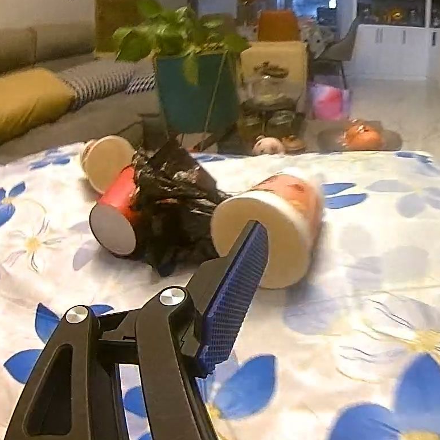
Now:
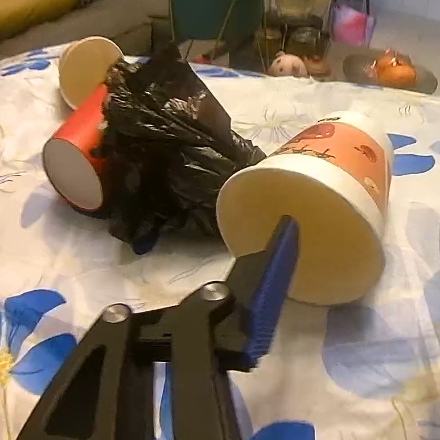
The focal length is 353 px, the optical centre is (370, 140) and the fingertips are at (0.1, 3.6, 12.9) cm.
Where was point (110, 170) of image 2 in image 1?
[142, 221]
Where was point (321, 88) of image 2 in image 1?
[290, 160]
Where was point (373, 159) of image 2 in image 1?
[301, 191]
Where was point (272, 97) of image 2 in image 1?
[252, 172]
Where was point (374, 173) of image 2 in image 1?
[301, 198]
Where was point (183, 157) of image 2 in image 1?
[188, 206]
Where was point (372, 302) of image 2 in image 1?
[313, 281]
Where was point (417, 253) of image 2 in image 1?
[346, 252]
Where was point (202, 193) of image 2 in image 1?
[203, 228]
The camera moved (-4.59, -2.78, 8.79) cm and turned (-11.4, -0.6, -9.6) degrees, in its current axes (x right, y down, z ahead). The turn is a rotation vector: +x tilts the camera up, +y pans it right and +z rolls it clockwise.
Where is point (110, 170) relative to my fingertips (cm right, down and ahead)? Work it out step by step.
In image 1: (142, 221)
Lens distortion: too large to triangulate
Estimated depth ≈ 14.3 cm
Right of the camera ≈ -13.2 cm
Down from the camera ≈ 1.5 cm
From the fingertips = (right, down, depth) - fingertips = (-13.2, 1.5, 14.3) - (0.1, 3.6, 12.9) = (-13.3, -2.1, 1.4) cm
Between the fingers? no
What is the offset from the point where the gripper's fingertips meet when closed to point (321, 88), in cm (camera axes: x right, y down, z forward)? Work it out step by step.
In image 1: (290, 160)
Lens distortion: too large to triangulate
Estimated depth ≈ 37.1 cm
Right of the camera = (x - centre x) * depth / focal length = (321 - 370) * 37.1 / 353 = -5.1 cm
Down from the camera = (y - centre y) * depth / focal length = (88 - 140) * 37.1 / 353 = -5.5 cm
From the fingertips = (right, down, depth) - fingertips = (-5.1, -5.5, 37.1) - (0.1, 3.6, 12.9) = (-5.2, -9.1, 24.2) cm
Between the fingers? no
